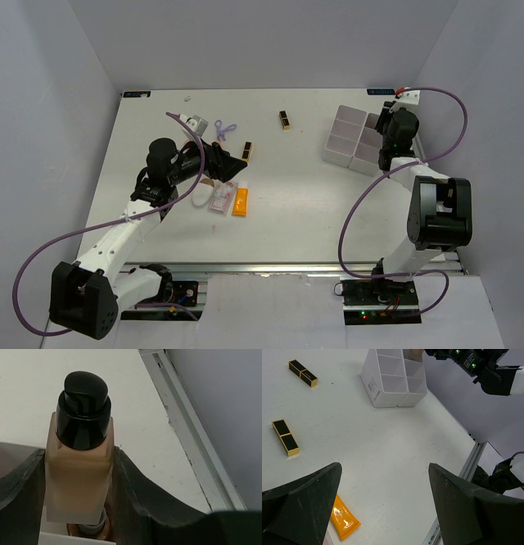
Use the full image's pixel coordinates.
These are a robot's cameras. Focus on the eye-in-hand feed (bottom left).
<question>Looking at this photo, what's the depth of the beige bottle at <78, 499>?</question>
<answer>about 0.151 meters</answer>
